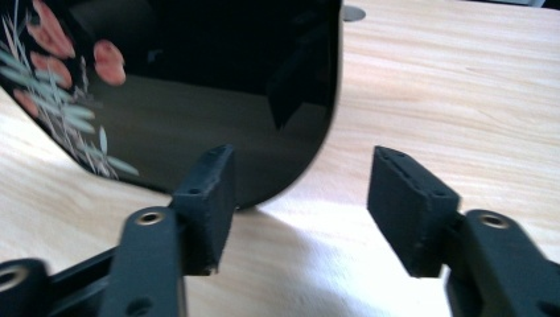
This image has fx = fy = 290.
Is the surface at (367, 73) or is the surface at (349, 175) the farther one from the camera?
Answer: the surface at (367, 73)
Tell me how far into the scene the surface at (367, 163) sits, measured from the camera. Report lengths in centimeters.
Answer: 18.2 centimeters
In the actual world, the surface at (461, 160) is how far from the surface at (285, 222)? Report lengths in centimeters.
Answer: 12.0 centimeters
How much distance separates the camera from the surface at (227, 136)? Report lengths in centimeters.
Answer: 12.0 centimeters
